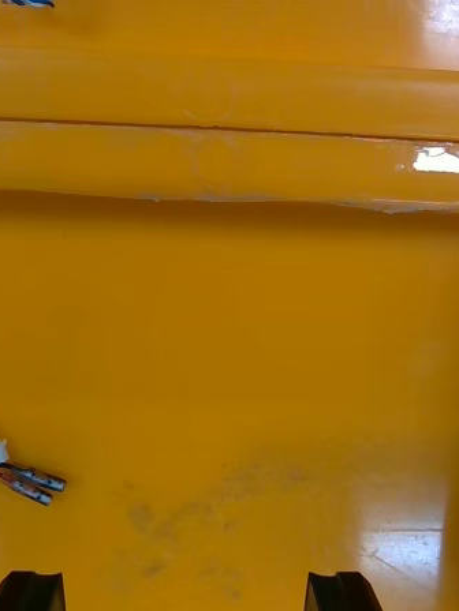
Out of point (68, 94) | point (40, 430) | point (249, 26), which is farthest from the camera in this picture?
point (40, 430)

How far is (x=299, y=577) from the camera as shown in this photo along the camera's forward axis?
234mm

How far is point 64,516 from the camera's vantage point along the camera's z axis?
0.215 m

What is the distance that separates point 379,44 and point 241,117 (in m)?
0.088

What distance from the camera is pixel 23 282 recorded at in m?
0.191

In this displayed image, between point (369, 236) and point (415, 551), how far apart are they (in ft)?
0.464

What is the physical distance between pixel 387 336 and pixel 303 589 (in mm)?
120

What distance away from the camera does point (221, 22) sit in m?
0.178

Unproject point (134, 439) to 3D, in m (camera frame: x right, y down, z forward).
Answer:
(-0.038, 0.054, 0.210)

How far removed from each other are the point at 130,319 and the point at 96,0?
0.107 m

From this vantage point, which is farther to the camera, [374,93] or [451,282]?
[451,282]

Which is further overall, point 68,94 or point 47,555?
point 47,555

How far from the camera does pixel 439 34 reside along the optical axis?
18.6 cm

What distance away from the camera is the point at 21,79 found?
118 millimetres

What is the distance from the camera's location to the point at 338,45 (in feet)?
0.602

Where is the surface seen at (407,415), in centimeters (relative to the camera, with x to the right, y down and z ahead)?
(7.1, 4.4, 22.1)

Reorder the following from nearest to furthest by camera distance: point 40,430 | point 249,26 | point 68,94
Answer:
1. point 68,94
2. point 249,26
3. point 40,430

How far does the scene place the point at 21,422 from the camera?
204 mm

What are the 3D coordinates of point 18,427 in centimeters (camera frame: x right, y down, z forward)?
(-8.3, 4.8, 20.4)

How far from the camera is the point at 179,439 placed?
212 mm

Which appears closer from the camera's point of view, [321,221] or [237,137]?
[237,137]

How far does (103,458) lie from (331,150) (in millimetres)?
148

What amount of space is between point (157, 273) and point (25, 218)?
0.050 metres
